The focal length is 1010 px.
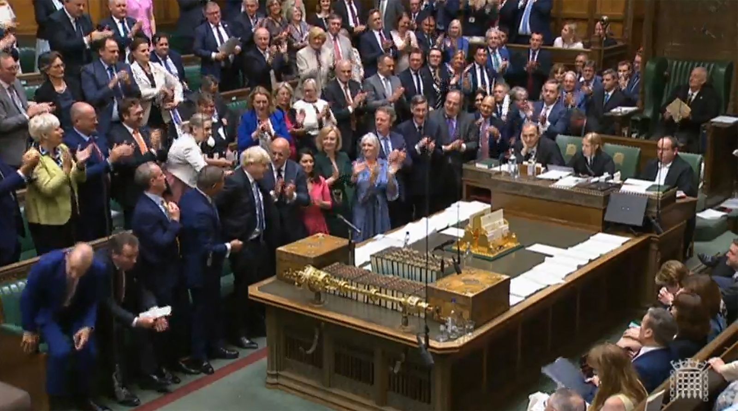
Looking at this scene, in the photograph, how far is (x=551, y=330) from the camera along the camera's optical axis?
5746 mm

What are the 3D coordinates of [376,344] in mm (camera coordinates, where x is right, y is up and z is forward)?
(36, -692, 5020)

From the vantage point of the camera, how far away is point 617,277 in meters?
6.38

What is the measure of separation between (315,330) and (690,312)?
188 cm

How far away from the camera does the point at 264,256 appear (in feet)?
20.0

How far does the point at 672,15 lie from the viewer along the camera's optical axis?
32.5 feet

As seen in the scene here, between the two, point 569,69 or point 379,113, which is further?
point 569,69

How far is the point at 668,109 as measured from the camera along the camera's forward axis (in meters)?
8.64

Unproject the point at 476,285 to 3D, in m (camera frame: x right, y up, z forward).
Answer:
(0.53, -0.39, 4.95)

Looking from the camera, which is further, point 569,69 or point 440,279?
point 569,69

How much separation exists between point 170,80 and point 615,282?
3.38 m

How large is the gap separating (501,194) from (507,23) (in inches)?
178

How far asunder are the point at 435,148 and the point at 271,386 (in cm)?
274

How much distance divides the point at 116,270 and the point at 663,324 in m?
2.66

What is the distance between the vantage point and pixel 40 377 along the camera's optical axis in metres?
5.01

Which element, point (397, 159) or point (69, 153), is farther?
point (397, 159)

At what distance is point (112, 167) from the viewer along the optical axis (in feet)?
19.8

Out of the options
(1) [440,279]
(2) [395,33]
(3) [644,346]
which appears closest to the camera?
(3) [644,346]

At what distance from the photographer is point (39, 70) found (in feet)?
21.7

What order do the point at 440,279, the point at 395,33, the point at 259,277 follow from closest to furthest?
the point at 440,279, the point at 259,277, the point at 395,33

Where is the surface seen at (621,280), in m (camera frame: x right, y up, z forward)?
(1.61, -0.48, 6.43)

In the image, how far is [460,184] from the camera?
7664 mm

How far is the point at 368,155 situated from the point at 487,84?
2852 millimetres
